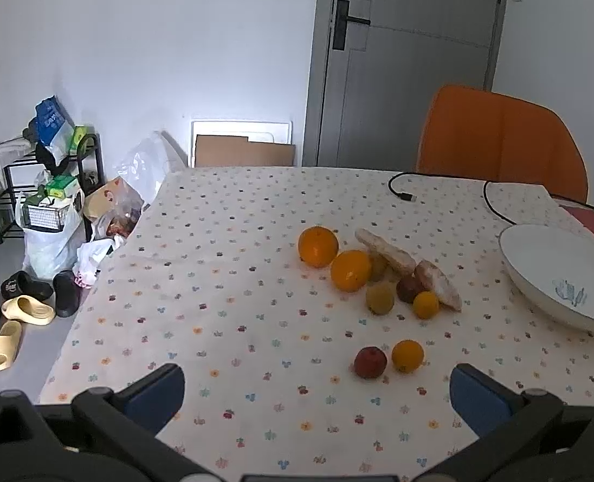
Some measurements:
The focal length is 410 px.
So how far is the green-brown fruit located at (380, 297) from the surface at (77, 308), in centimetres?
roughly 146.5 centimetres
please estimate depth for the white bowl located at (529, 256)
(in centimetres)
I'd say 44.4 centimetres.
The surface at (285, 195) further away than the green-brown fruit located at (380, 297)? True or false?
True.
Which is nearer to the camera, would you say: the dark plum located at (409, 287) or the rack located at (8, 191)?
Looks like the dark plum.
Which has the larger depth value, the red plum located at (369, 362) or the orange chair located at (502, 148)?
It's the orange chair.
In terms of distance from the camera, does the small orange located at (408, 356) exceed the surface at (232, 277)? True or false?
False.
